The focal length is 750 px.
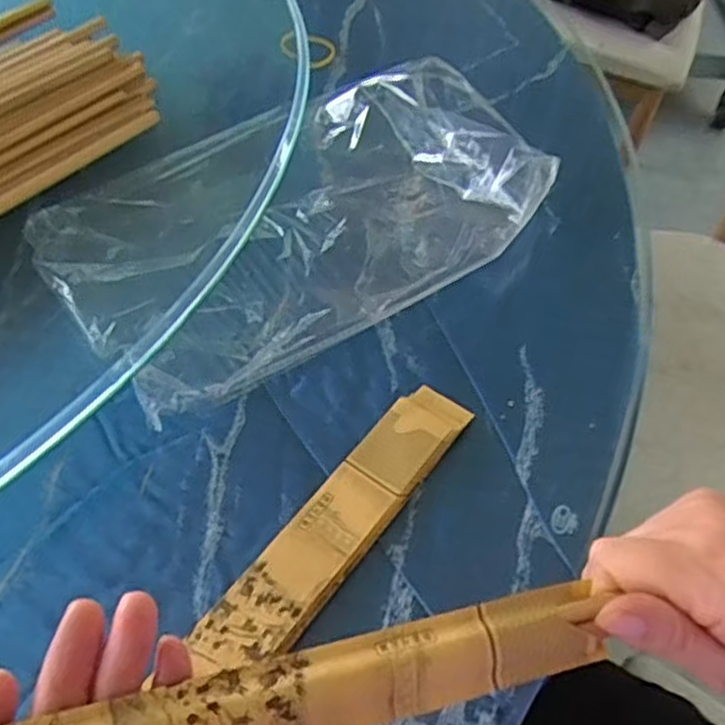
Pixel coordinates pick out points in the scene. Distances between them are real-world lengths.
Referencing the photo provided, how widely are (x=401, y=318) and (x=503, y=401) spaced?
0.242ft

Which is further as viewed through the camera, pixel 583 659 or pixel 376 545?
pixel 376 545

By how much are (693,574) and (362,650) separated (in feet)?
0.38

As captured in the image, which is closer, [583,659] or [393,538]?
[583,659]

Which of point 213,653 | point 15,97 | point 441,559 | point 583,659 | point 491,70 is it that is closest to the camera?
point 583,659

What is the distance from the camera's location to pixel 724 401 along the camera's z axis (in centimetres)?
77.8

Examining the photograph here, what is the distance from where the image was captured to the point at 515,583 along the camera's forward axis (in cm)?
32.6

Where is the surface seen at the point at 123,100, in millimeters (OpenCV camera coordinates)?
(-147, -161, 459)

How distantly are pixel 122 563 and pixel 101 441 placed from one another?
6.4cm

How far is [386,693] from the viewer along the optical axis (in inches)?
9.25

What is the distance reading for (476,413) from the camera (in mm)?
380

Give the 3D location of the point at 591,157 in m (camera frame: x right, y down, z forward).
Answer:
(0.160, -0.143, 0.523)

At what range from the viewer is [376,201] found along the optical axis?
461 mm

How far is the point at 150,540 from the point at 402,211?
24.4 cm

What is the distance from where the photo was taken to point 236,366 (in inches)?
15.31

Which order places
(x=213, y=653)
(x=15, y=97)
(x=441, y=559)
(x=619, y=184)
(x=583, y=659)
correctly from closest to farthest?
1. (x=583, y=659)
2. (x=213, y=653)
3. (x=441, y=559)
4. (x=15, y=97)
5. (x=619, y=184)

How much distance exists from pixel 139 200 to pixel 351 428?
7.68 inches

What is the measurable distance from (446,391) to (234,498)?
12.1 cm

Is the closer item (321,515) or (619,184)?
(321,515)

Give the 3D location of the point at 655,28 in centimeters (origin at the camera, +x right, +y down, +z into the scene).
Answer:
(51.5, -58.5, 131.2)

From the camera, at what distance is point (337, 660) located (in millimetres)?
234

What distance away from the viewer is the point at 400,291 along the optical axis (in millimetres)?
423

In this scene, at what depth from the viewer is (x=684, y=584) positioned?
0.26 meters
